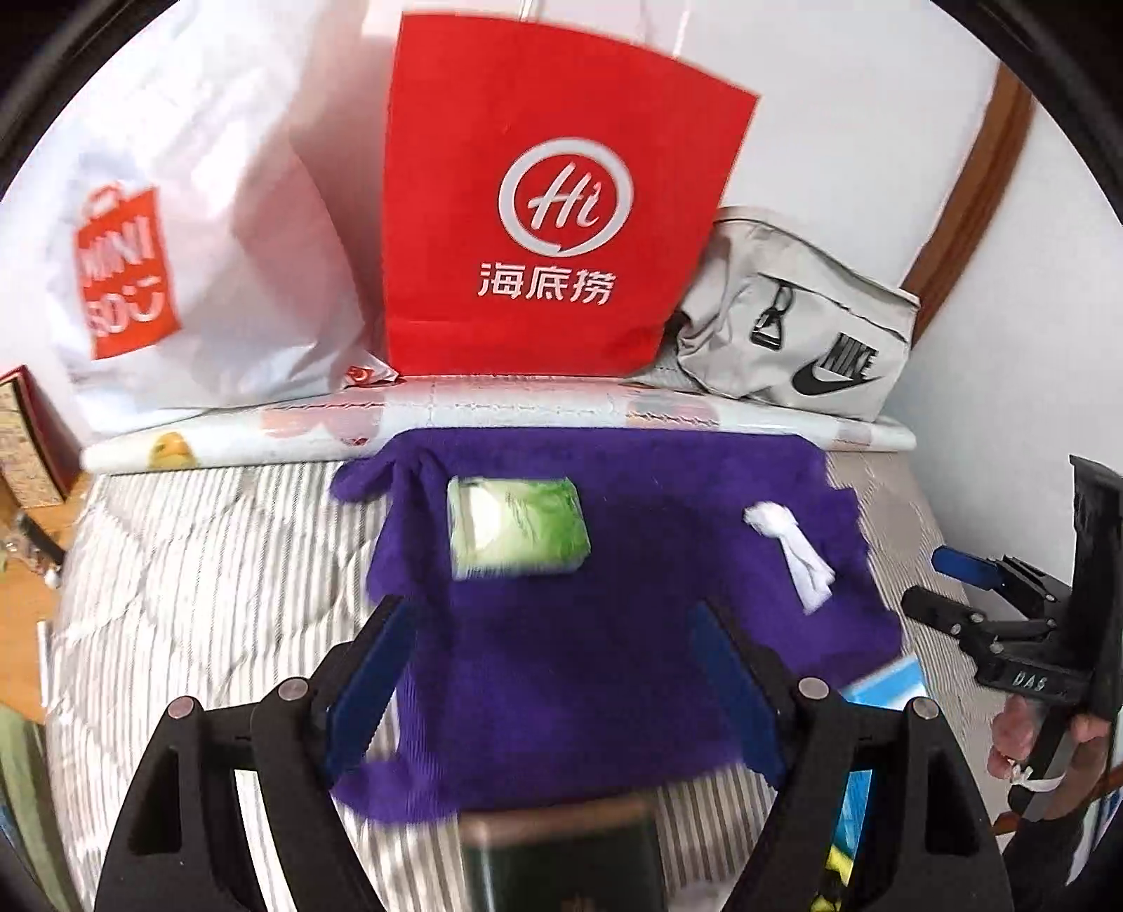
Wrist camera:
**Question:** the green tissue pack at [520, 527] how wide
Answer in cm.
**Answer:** about 7.7 cm

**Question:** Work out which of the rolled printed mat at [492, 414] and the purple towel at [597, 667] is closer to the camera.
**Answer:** the purple towel

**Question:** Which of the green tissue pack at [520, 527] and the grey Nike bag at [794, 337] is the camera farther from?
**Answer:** the grey Nike bag

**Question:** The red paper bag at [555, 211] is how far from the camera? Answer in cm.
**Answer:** about 23.1 cm

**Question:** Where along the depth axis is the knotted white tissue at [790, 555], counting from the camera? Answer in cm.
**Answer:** about 28.8 cm

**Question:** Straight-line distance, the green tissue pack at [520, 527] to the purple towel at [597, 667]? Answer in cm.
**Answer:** about 8.8 cm

